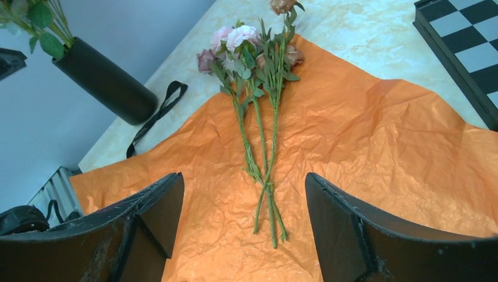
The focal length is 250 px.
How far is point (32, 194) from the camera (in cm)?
69.3
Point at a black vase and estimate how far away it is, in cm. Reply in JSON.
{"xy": [96, 73], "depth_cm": 51.7}
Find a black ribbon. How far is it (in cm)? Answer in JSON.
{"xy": [177, 85], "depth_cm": 62.0}
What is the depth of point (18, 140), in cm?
62.4
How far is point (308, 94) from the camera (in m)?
0.442
